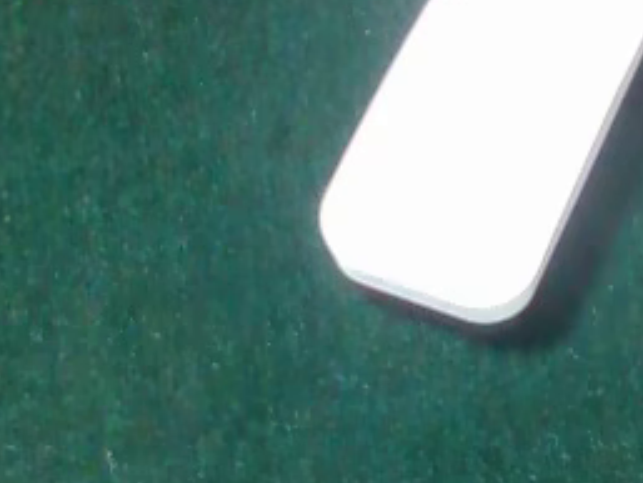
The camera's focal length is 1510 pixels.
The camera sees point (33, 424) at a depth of 41 centimeters.
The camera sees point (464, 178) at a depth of 41 centimeters.
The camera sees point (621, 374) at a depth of 40 centimeters.
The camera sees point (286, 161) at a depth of 44 centimeters.
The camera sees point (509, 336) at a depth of 41 centimeters.
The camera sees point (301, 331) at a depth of 41 centimeters.
